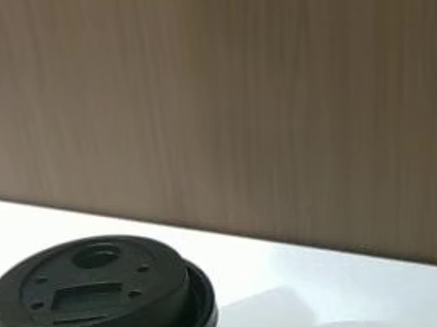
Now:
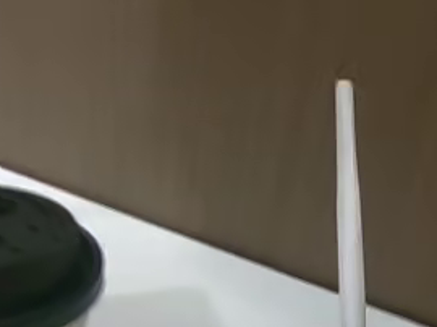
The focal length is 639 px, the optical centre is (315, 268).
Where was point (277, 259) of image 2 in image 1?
[354, 243]
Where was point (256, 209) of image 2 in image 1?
[324, 200]
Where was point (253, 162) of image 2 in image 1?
[312, 155]
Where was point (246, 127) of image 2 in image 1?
[299, 122]
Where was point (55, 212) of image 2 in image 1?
[158, 250]
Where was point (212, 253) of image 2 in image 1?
[291, 250]
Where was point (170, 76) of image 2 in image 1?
[215, 91]
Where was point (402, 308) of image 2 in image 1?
out of view
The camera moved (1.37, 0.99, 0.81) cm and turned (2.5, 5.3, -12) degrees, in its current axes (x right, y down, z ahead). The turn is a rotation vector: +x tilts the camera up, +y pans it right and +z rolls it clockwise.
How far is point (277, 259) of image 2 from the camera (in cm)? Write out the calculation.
In image 1: (354, 243)
Lens distortion: small
With the camera's turn undone = (354, 243) rotated by (-2.5, -5.3, 12) degrees = (297, 273)
Shift in x = 297 − 277 = 20 px
Pixels from centre = 297 − 315 = -18 px
Depth = (focal length × move right − pixels from centre × move ahead) ÷ shift = (639 × 1.37 − (-18) × 0.81) ÷ 20 = (875.43 − (-14.58)) ÷ 20 = 890.01 ÷ 20 = 44.5 cm
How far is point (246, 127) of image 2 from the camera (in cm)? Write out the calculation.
In image 1: (299, 122)
Lens distortion: small
With the camera's turn undone = (299, 122) rotated by (-2.5, -5.3, 12) degrees = (268, 144)
Shift in x = 268 − 246 = 22 px
Pixels from centre = 268 − 315 = -47 px
Depth = (focal length × move right − pixels from centre × move ahead) ÷ shift = (639 × 1.37 − (-47) × 0.81) ÷ 22 = (875.43 − (-38.07)) ÷ 22 = 913.5 ÷ 22 = 41.5 cm
